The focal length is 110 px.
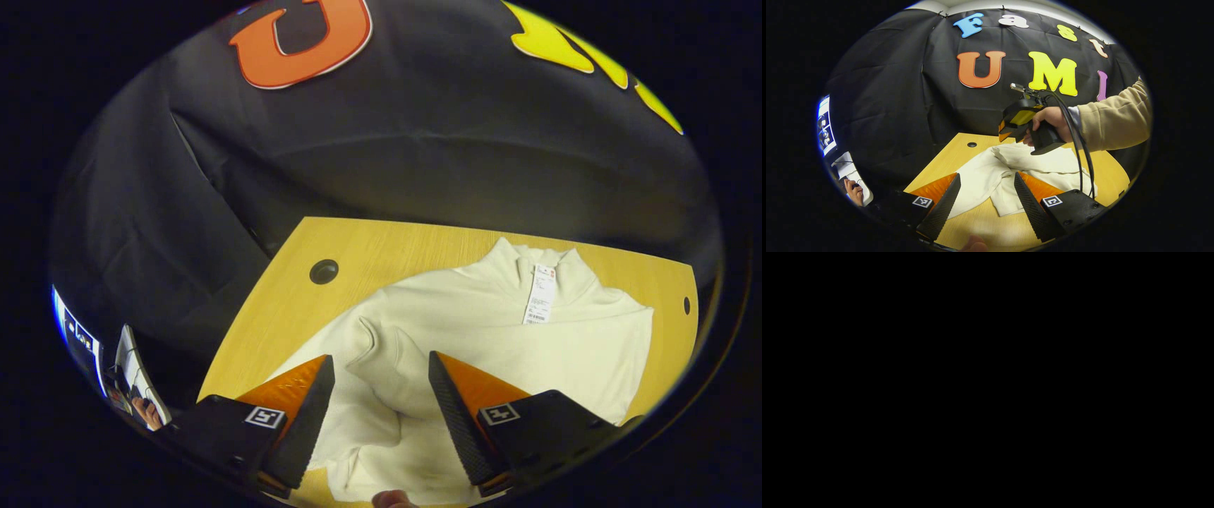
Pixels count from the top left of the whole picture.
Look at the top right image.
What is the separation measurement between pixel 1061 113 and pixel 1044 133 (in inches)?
2.21

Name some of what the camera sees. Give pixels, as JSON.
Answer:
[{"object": "beige sleeve", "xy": [1112, 119]}, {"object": "monitor", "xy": [825, 126]}]

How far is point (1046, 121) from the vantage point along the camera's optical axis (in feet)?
0.67

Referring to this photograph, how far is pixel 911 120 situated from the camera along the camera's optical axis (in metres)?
0.64

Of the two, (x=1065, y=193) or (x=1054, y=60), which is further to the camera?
(x=1054, y=60)

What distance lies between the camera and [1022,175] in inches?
5.12

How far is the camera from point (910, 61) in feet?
1.55

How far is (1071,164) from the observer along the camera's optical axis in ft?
1.25

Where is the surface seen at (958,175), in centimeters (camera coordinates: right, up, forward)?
(-4.0, -6.9, 13.1)

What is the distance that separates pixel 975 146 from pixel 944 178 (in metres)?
0.49

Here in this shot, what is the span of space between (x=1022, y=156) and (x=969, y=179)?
27.1 cm

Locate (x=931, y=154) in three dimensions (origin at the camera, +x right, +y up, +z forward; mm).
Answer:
(-487, -244, 839)

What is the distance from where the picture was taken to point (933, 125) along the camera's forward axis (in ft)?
2.53

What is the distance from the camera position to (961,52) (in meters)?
0.56

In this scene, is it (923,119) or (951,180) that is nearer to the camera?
(951,180)

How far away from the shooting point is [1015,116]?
0.23 meters

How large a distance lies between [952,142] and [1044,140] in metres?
0.55

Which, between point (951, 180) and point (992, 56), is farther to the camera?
point (992, 56)
